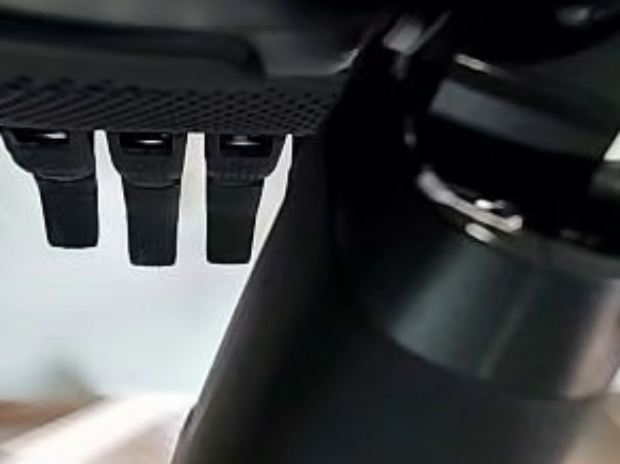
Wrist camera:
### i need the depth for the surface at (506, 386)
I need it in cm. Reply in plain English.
Roughly 5.3cm.

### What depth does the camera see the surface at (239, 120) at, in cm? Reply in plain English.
Looks like 8.9cm.

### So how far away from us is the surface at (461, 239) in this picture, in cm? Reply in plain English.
The surface at (461, 239) sits about 5.1cm away.

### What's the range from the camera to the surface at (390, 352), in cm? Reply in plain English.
5.3cm or so.

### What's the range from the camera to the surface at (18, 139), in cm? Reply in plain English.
That's 11.9cm.

